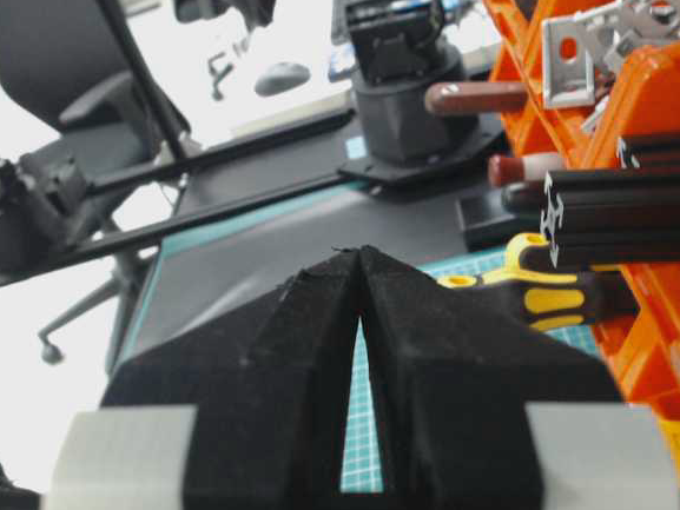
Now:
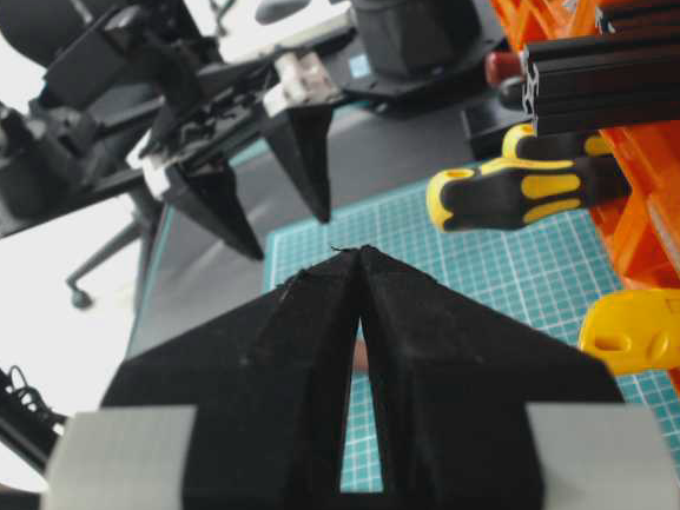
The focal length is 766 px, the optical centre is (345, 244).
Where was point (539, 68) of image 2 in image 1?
[563, 200]
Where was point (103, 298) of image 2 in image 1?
[74, 355]
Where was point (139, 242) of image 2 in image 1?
[117, 299]
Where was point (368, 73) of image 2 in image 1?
[364, 156]
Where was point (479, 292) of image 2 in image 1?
hidden
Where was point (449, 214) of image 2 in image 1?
hidden
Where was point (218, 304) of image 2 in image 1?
hidden
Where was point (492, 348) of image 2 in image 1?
on the gripper
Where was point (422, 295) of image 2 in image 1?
on the gripper
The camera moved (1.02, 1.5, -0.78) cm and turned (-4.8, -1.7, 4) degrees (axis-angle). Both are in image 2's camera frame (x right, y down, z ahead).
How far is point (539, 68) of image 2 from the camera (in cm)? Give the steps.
Match in image 1: (563, 200)
Lens distortion: small
With the camera's turn undone = (563, 200) rotated by (4.8, 1.7, -4) degrees = (584, 118)
Disparity in y = 118 - 68 = 50 px
Pixels from centre = 118 - 244 = -126 px
Depth = (focal length * move down - pixels from centre * move ahead) / disparity = (766 * 1.5 - (-126) * (-0.78)) / 50 = (1149 - 98.28) / 50 = 1050.72 / 50 = 21.0 cm
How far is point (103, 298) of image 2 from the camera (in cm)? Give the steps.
Match in image 1: (74, 355)
Lens distortion: small
With the camera's turn undone = (74, 355) rotated by (4.8, 1.7, -4) degrees = (108, 307)
Disparity in y = 307 - 298 = 9 px, too small to triangulate
Depth by eye ~ 186.9 cm
